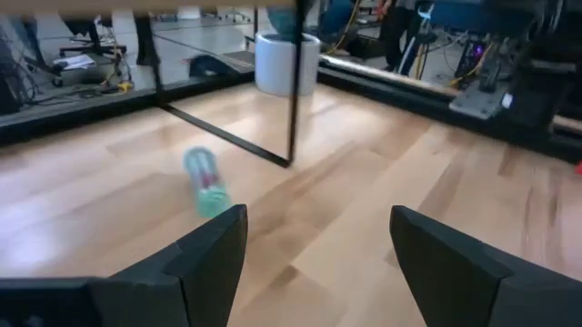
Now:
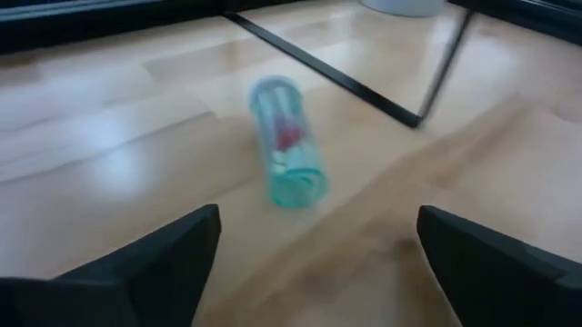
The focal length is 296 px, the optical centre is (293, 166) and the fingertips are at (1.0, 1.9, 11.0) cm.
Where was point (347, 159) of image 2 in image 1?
[244, 188]
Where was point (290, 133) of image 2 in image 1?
[209, 178]
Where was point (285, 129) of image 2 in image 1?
[206, 175]
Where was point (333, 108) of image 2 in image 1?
[236, 162]
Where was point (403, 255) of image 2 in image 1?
[274, 230]
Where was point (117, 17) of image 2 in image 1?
[78, 116]
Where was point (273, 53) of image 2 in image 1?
[195, 130]
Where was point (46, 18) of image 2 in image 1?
[14, 125]
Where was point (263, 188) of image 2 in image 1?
[195, 209]
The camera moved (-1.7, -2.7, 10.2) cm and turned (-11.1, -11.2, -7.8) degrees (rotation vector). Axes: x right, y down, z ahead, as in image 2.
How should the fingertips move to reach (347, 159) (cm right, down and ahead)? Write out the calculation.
Match in image 1: (244, 188)
Lens distortion: small
With the camera's turn undone = (244, 188) rotated by (11.1, 11.2, 7.8) degrees = (304, 128)
Disparity in x = 304 - 347 = -43 px
Pixels from centre = 304 - 293 = 11 px
Depth = (focal length × move right - pixels from centre × move ahead) / disparity = (296 × (-1.7) - 11 × 10.2) / (-43) = (-503.2 - 112.2) / (-43) = -615.4 / (-43) = 14.3 cm
Right of the camera = (x - centre x) × depth / focal length = (347 - 293) × 14.3 / 296 = 2.6 cm
Down from the camera = (y - centre y) × depth / focal length = (159 - 166) × 14.3 / 296 = -0.3 cm
From the fingertips = (right, down, depth) - fingertips = (2.6, -0.3, 14.3) - (1.0, 1.9, 11.0) = (1.6, -2.2, 3.3) cm
Is that point where the fingertips would close? no
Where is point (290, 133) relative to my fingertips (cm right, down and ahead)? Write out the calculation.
Match in image 1: (209, 178)
Lens distortion: small
With the camera's turn undone = (209, 178) rotated by (11.1, 11.2, 7.8) degrees = (271, 113)
Disparity in y = 113 - 133 = -20 px
Pixels from centre = 113 - 166 = -53 px
Depth = (focal length × move down - pixels from centre × move ahead) / disparity = (296 × (-2.7) - (-53) × 10.2) / (-20) = (-799.2 - (-540.6)) / (-20) = -258.6 / (-20) = 12.9 cm
Right of the camera = (x - centre x) × depth / focal length = (290 - 293) × 12.9 / 296 = -0.1 cm
Down from the camera = (y - centre y) × depth / focal length = (133 - 166) × 12.9 / 296 = -1.4 cm
From the fingertips = (right, down, depth) - fingertips = (-0.1, -1.4, 12.9) - (1.0, 1.9, 11.0) = (-1.1, -3.3, 1.9) cm
Is that point where the fingertips would close? no
